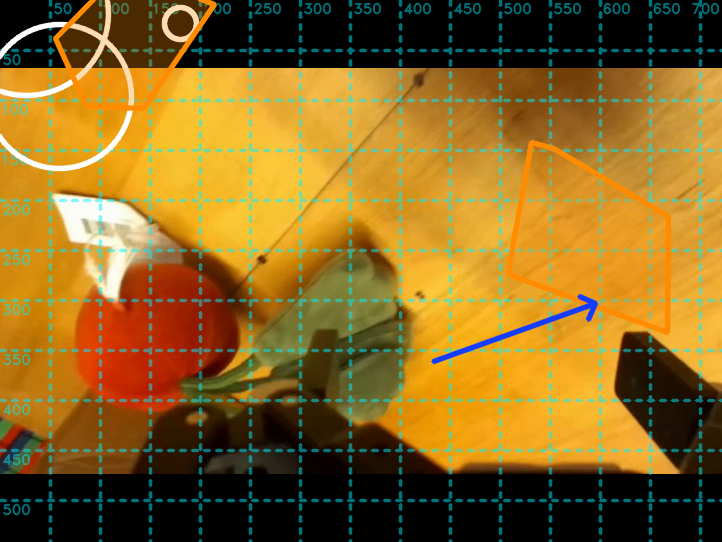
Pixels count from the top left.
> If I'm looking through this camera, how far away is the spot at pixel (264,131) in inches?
~9.3 in
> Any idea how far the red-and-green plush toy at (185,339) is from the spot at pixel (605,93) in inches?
~8.4 in
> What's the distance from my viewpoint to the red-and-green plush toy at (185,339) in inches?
~10.1 in
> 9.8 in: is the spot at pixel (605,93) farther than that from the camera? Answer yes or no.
no
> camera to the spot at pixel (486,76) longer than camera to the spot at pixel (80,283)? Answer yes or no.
no
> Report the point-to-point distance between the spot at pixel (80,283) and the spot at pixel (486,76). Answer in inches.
~10.6 in
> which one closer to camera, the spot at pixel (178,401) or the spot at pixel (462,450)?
the spot at pixel (178,401)
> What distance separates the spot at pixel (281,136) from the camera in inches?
~9.3 in
